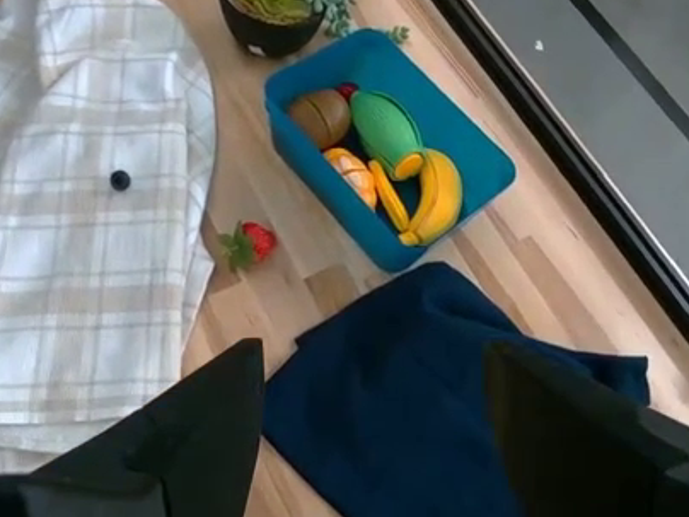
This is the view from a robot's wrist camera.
### State how much farther from the camera the spot at x=607, y=82 is than the red strawberry at x=258, y=241.
(A) 69.1 cm
(B) 143.4 cm
(C) 297.3 cm
B

### Order the banana at x=435, y=193 and the spot at x=79, y=299 by distance to the camera: which is closest?
(A) the banana at x=435, y=193
(B) the spot at x=79, y=299
B

### Which one is more in the foreground, the spot at x=531, y=21 or the spot at x=408, y=372?
(A) the spot at x=531, y=21
(B) the spot at x=408, y=372
B

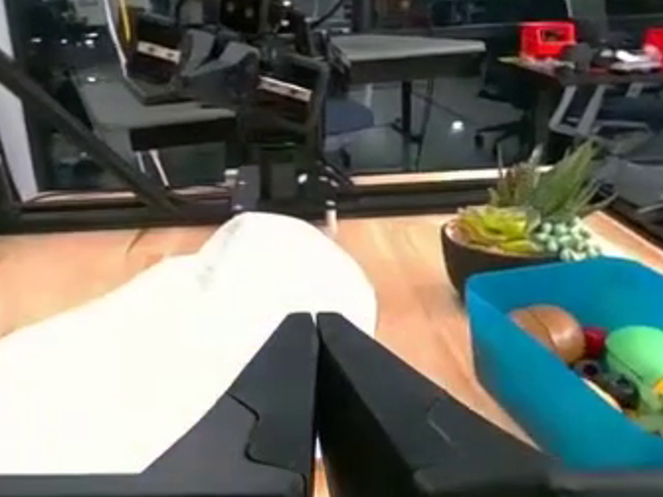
### State how much farther from the camera the spot at x=535, y=167 is than the spot at x=398, y=452.
(A) 26.9 cm
(B) 48.0 cm
B

### Order the spot at x=388, y=76 and the teal box at x=545, y=404 by distance to the camera: which is closest?
(A) the spot at x=388, y=76
(B) the teal box at x=545, y=404
B

### Which one is more in the foreground, the spot at x=177, y=434 or the spot at x=214, y=408?
(A) the spot at x=177, y=434
(B) the spot at x=214, y=408
B

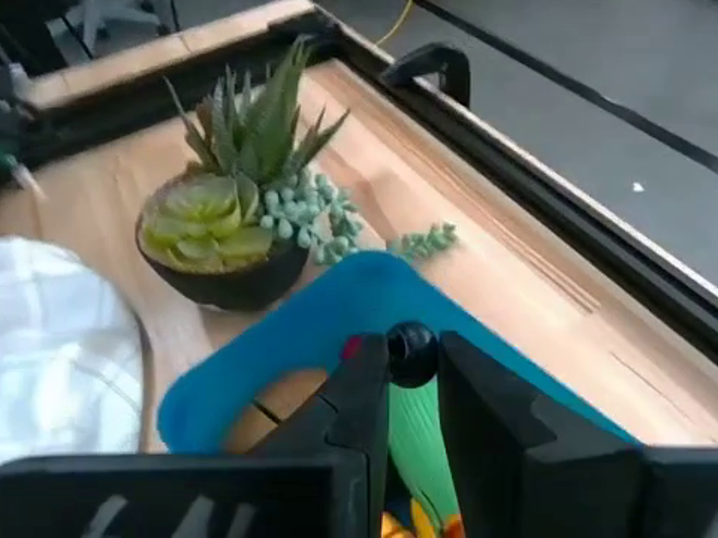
### State how much farther from the camera the small dark round berry at x=409, y=347 is than the spot at x=510, y=374.
(A) 14.1 cm
(B) 7.9 cm
(C) 4.5 cm
(D) 2.5 cm
D

### Order the spot at x=21, y=198 and the spot at x=406, y=221 by distance to the camera: which is closest?
(A) the spot at x=21, y=198
(B) the spot at x=406, y=221
B

### Which one is more in the foreground, the spot at x=702, y=372 or the spot at x=195, y=348?
(A) the spot at x=195, y=348
(B) the spot at x=702, y=372
B

